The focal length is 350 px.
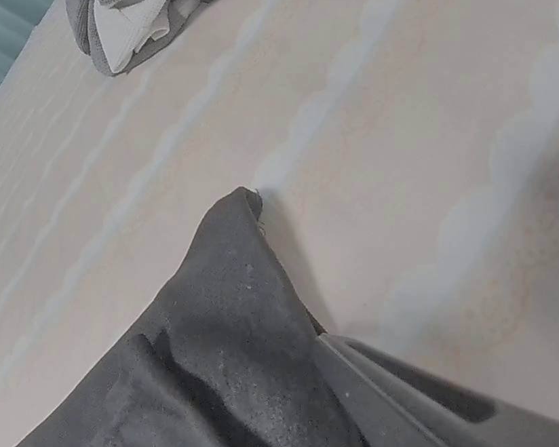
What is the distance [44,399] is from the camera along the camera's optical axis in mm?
182

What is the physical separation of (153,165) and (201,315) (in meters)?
0.109

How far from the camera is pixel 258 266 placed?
4.86 inches

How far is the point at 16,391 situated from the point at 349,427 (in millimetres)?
241

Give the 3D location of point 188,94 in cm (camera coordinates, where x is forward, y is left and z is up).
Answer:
(20.4, 5.3, 7.9)

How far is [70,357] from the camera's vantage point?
182 mm

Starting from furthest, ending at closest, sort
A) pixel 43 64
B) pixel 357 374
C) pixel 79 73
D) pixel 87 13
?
pixel 43 64 → pixel 79 73 → pixel 87 13 → pixel 357 374

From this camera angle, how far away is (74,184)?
0.821 ft

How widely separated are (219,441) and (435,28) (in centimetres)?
16.5

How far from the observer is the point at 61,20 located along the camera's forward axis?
0.565m

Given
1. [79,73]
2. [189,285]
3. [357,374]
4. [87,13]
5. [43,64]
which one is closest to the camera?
[357,374]

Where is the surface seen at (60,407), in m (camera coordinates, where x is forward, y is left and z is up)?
(0.161, 0.112, -0.109)

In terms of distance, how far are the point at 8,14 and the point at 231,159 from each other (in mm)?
1468

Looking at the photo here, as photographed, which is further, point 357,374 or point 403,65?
point 403,65

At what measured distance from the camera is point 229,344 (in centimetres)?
12.1

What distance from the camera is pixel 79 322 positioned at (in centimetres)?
18.8

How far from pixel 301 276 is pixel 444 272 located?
0.048m

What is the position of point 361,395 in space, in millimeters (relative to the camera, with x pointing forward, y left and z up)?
(86, -22, -41)

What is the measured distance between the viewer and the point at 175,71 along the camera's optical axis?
221 mm

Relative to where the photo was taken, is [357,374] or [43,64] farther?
[43,64]

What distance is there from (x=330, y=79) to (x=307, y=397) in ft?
0.399

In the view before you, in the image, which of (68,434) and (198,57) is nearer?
(68,434)

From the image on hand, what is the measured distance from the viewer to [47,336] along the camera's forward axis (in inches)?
7.95
